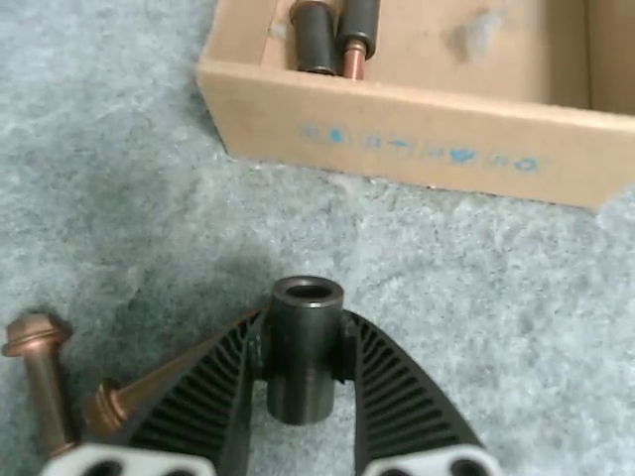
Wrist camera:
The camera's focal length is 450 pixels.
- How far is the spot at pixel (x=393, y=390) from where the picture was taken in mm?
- Looks like 95 millimetres.
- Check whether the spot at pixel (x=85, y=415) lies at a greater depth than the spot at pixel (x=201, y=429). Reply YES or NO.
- YES
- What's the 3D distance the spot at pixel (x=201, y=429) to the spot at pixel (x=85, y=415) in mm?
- Estimated: 83 millimetres.
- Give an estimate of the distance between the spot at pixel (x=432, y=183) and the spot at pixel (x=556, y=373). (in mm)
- 81 millimetres or so.
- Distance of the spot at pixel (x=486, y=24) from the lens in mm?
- 211 millimetres.
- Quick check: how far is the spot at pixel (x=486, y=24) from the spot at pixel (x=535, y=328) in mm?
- Looks like 142 millimetres.
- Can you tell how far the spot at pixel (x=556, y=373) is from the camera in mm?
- Somewhere near 154 millimetres.
